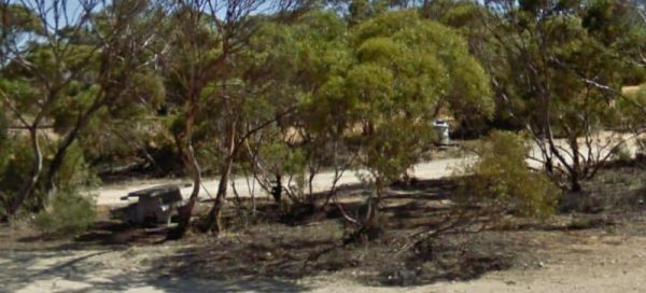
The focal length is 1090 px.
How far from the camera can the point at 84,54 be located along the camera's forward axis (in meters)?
18.1

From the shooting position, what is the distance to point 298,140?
18875 mm

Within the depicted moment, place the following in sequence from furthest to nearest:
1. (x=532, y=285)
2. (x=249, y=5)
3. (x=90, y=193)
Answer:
(x=90, y=193), (x=249, y=5), (x=532, y=285)

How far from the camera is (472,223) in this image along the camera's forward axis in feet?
46.6

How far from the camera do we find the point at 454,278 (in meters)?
12.8

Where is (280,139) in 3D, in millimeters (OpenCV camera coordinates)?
(-737, -121, 18953)

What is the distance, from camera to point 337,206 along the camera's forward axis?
18.1 m

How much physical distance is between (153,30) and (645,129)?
10.9 meters

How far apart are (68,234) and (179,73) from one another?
119 inches

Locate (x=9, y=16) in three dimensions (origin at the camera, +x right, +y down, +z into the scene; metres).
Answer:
(-4.91, -2.03, 17.12)

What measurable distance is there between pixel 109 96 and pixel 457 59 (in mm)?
7523

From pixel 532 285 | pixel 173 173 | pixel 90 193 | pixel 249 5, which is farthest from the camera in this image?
pixel 173 173

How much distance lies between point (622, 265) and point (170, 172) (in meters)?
18.6

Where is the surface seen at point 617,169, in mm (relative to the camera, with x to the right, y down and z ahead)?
(6787, 534, 25219)

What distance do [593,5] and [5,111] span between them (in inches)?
434

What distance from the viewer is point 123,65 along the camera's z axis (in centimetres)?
1784

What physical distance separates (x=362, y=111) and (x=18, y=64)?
24.8 ft

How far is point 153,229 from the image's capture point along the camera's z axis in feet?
60.0

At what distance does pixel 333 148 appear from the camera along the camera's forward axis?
1670 centimetres

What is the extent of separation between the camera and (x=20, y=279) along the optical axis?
13414 mm

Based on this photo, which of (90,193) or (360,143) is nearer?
(360,143)

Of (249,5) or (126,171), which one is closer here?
(249,5)

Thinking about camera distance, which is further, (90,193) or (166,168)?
(166,168)
